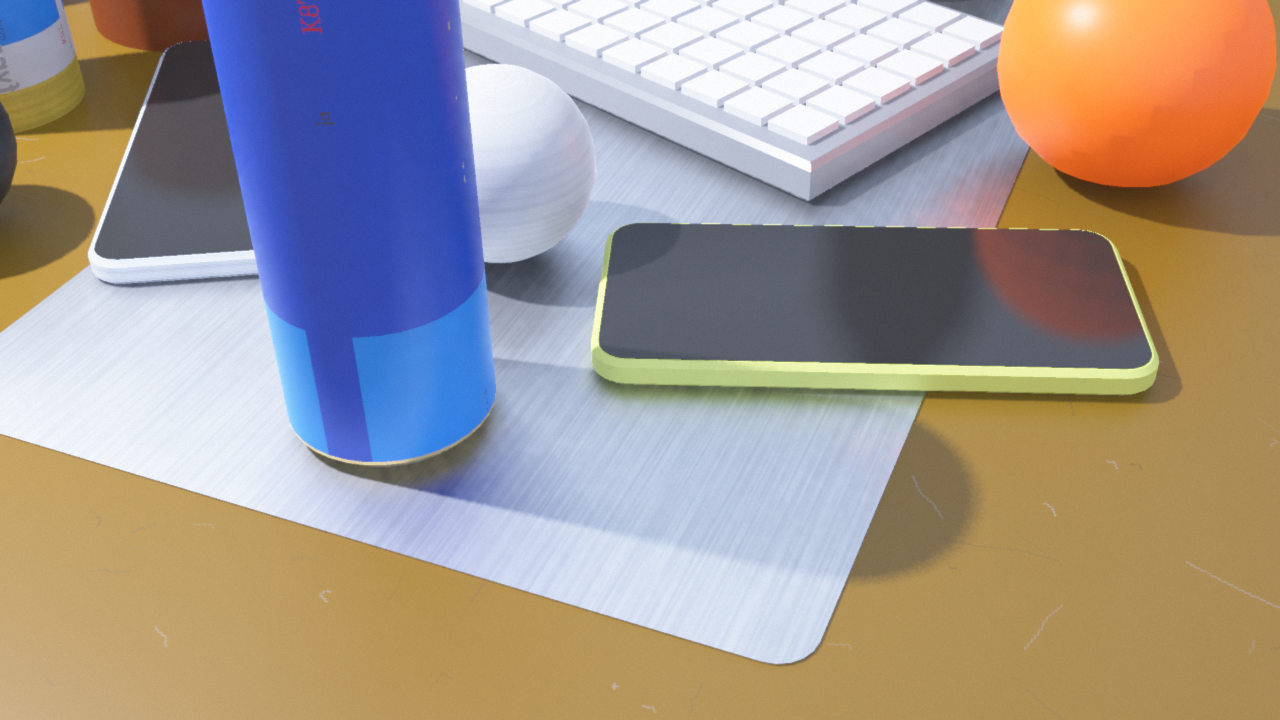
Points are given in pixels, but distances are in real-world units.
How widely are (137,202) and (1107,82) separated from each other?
0.955 feet

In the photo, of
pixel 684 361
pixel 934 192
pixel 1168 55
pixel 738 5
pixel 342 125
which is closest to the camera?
pixel 342 125

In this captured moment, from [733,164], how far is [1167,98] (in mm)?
133

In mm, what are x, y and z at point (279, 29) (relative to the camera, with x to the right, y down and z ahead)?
(-71, -65, 285)

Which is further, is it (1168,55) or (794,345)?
(1168,55)

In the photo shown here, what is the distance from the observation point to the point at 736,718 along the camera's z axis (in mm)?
294

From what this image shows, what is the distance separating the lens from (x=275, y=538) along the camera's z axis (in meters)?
0.338

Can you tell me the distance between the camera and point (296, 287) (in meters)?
0.324

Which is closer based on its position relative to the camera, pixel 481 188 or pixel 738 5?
pixel 481 188

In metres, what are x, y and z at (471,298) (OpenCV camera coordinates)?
(-0.040, -0.014, 0.342)

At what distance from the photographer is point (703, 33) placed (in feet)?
1.713

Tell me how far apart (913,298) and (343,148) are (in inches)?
6.67

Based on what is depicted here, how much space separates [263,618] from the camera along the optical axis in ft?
1.044

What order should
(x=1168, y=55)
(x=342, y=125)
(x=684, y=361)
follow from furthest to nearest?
(x=1168, y=55) → (x=684, y=361) → (x=342, y=125)

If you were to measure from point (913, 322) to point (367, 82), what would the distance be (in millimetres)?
166

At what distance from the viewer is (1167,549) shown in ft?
1.085

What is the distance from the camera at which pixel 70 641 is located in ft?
1.029

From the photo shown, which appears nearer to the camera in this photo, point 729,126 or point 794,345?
point 794,345

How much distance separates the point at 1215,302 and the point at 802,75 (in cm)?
15.6

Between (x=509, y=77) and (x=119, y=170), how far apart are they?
0.478 ft

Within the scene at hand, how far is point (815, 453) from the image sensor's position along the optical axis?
14.12 inches

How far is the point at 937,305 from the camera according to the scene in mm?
395

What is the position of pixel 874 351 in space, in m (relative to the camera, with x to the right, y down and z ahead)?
(0.061, -0.002, 0.378)
